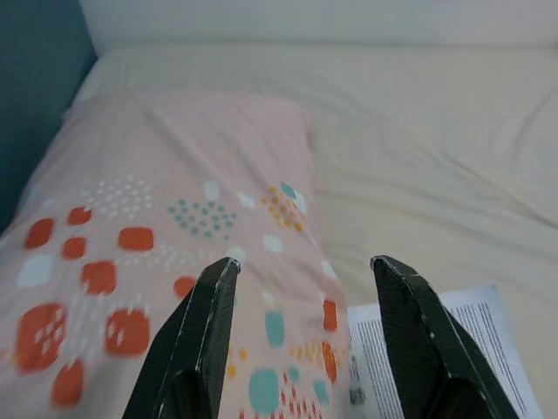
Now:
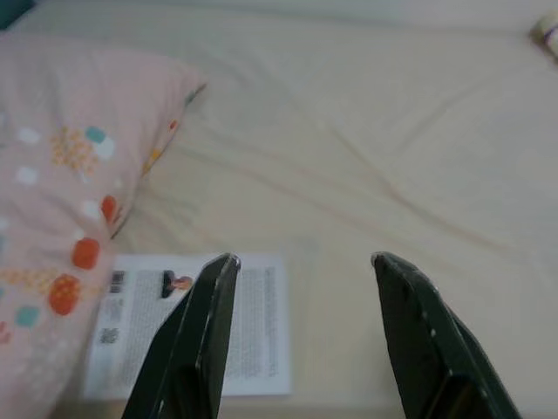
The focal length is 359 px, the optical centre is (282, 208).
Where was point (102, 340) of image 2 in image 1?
[353, 403]
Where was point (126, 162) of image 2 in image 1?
[314, 214]
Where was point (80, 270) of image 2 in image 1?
[330, 334]
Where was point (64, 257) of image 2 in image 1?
[319, 324]
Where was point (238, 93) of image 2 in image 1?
[343, 128]
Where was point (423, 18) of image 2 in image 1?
[472, 37]
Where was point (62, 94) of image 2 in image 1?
[245, 153]
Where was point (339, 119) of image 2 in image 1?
[446, 143]
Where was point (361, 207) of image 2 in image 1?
[513, 229]
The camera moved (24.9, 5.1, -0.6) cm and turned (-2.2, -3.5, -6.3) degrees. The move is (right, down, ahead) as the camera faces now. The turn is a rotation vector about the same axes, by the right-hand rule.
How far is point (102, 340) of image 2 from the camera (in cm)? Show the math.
Match in image 1: (353, 403)
Lens distortion: small
With the camera's turn undone = (353, 403) rotated by (2.2, 3.5, 6.3) degrees = (353, 395)
Parallax in x = 353 - 102 = 251 px
Pixels from centre = 353 - 282 = 71 px
Depth = (focal length * move right - pixels from centre * move ahead) / parallax = (359 * 24.9 - 71 * (-0.6)) / 251 = (8939.1 - (-42.6)) / 251 = 8981.7 / 251 = 35.8 cm
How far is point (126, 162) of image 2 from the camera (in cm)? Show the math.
Match in image 1: (314, 214)
Lens distortion: small
With the camera's turn undone = (314, 214) rotated by (2.2, 3.5, 6.3) degrees = (336, 205)
Parallax in x = 336 - 126 = 210 px
Pixels from centre = 336 - 282 = 54 px
Depth = (focal length * move right - pixels from centre * move ahead) / parallax = (359 * 24.9 - 54 * (-0.6)) / 210 = (8939.1 - (-32.4)) / 210 = 8971.5 / 210 = 42.7 cm
